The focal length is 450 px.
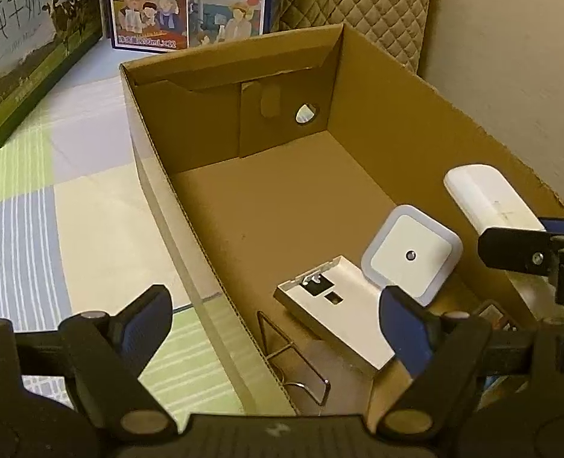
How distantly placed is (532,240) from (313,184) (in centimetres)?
27.4

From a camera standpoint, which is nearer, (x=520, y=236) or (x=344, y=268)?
(x=520, y=236)

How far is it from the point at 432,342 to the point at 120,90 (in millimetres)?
504

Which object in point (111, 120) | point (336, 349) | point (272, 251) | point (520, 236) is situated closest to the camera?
point (520, 236)

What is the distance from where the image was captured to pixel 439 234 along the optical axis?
32.7 centimetres

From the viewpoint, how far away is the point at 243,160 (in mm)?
439

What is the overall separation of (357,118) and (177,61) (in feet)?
0.606

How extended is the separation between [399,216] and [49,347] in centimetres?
29.8

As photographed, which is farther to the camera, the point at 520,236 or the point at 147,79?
the point at 147,79

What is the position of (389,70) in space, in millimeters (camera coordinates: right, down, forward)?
(92, -132, 356)

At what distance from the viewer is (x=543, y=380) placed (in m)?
0.067

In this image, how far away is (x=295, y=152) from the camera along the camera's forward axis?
0.454m

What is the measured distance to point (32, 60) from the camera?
0.439m

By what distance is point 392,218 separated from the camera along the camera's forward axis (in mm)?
348

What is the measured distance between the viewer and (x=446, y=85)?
884 mm

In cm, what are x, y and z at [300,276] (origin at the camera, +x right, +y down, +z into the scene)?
(1.3, 3.5, 32.7)

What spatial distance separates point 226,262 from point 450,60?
0.728 meters

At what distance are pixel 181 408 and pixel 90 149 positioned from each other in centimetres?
28.4

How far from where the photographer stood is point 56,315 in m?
0.313

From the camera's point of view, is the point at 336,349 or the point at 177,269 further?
the point at 177,269

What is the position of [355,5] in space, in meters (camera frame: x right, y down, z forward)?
(0.125, -0.372, 0.682)

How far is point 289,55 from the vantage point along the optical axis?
37.5 centimetres

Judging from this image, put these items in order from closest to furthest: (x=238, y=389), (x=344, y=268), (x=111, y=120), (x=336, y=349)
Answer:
(x=238, y=389) < (x=336, y=349) < (x=344, y=268) < (x=111, y=120)
